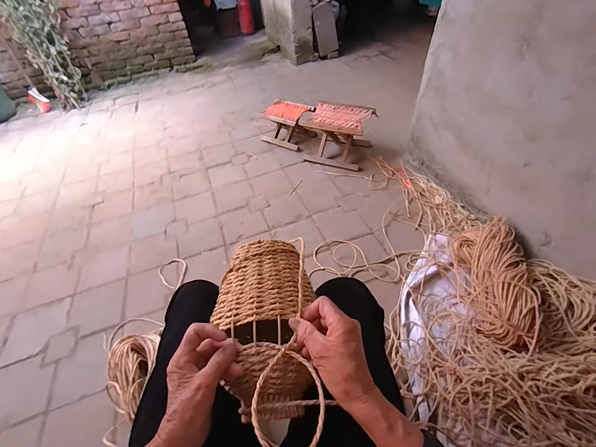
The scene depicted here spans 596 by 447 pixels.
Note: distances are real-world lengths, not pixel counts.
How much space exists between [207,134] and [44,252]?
1110mm

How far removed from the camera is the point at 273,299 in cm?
37.7

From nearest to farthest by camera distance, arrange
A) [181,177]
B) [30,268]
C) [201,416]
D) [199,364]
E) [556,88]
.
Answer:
[201,416], [199,364], [556,88], [30,268], [181,177]

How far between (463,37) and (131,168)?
1.774 meters

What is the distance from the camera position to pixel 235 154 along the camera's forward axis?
1.696 meters

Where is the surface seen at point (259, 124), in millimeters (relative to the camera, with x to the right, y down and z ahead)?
(-268, -693, 1905)

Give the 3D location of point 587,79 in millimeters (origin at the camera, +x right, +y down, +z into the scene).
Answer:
(751, -373, 706)

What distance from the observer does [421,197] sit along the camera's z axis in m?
1.332

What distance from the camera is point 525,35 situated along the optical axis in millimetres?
805

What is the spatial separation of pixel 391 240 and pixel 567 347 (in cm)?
61.3

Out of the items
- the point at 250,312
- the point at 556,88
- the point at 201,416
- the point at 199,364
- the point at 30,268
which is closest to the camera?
the point at 201,416

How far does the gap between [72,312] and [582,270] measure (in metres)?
1.805

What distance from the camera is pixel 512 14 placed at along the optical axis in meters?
0.823

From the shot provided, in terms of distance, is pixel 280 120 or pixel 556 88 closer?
pixel 556 88

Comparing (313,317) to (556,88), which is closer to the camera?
(313,317)

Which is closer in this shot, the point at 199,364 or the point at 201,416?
the point at 201,416

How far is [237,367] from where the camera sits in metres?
0.329

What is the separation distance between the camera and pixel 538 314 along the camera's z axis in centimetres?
75.4

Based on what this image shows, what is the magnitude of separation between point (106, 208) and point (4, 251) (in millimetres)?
469

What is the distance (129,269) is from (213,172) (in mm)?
697

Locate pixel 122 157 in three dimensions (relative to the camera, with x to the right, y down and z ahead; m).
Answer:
(-1.115, -0.420, 1.733)

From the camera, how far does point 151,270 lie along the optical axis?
3.686 ft

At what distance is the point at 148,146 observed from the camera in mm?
1825
